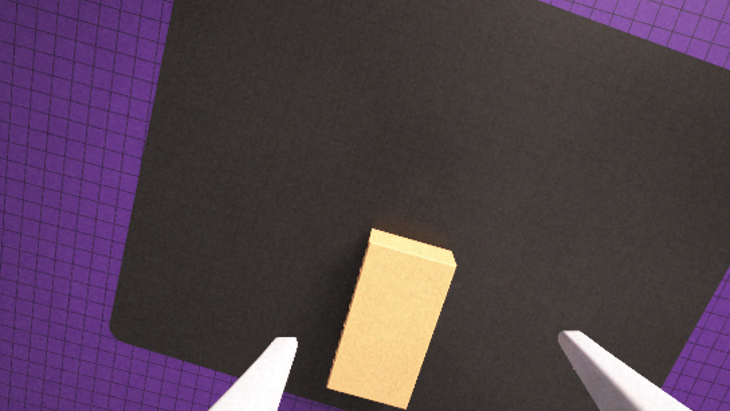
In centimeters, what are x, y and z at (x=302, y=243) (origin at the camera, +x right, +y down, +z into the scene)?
(-3.6, 2.2, 23.3)

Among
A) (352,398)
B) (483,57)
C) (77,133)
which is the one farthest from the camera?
(352,398)

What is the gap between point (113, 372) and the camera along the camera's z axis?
266mm

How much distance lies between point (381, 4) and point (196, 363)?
237 millimetres

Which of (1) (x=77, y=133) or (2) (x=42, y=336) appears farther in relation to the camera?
(2) (x=42, y=336)

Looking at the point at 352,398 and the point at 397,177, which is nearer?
the point at 397,177

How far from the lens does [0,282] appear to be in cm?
25.6

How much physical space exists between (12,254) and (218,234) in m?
0.125

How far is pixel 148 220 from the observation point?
0.779 ft

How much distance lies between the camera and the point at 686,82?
0.193 metres

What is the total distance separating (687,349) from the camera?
0.229 metres

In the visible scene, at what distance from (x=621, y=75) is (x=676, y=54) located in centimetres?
2.8

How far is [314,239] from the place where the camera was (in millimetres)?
231

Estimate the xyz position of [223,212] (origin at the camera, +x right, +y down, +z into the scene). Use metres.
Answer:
(-0.080, 0.004, 0.232)

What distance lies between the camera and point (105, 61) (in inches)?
8.57

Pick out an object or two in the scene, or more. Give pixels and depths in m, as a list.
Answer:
- box (391, 318): 0.214 m

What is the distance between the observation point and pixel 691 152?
0.201 m

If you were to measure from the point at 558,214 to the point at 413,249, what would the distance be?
0.275 feet
